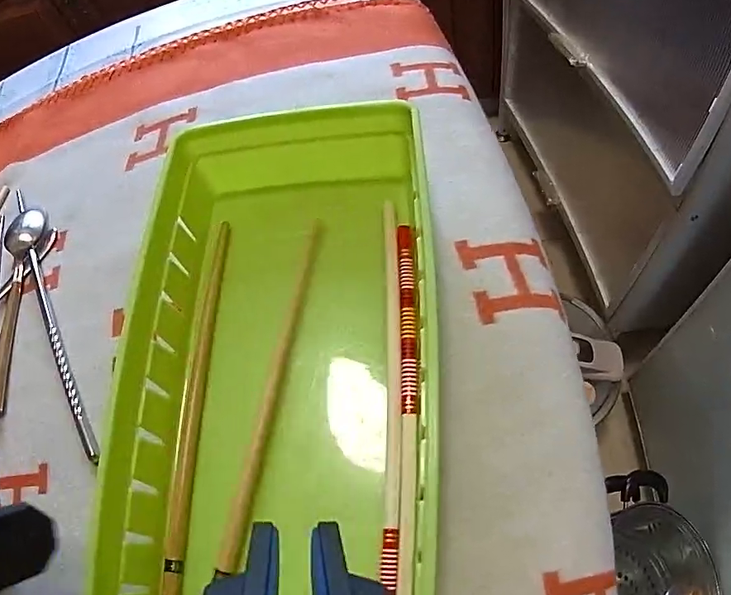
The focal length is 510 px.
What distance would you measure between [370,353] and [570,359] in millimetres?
86

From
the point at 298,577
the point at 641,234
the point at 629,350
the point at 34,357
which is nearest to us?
the point at 298,577

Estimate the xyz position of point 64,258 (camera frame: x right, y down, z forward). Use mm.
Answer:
(-176, -31, 263)

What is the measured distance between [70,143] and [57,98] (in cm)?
8.5

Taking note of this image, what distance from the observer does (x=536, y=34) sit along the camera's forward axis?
2.593 ft

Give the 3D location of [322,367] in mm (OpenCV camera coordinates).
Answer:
(-18, 29, 208)

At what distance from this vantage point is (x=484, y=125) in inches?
10.85

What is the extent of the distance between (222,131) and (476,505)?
0.656 feet

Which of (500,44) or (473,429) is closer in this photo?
(473,429)

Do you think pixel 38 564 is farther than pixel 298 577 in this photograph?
No

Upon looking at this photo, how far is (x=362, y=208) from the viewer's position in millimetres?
246

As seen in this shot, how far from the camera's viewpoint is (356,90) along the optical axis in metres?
0.296

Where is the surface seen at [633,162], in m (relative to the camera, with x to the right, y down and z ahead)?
(0.371, -0.202, 0.616)

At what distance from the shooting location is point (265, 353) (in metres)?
0.214

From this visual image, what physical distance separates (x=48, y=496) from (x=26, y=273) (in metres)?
0.145

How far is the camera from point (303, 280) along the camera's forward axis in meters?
0.230

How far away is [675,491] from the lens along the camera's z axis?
603 millimetres

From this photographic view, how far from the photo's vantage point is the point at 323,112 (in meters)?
0.225

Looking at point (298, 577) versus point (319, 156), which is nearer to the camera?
point (298, 577)

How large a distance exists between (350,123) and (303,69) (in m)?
0.117

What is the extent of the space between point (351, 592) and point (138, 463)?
0.385 ft

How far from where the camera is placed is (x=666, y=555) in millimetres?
496

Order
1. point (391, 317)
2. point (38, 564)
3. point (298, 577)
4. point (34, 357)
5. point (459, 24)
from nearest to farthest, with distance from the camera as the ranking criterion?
point (38, 564), point (298, 577), point (391, 317), point (34, 357), point (459, 24)
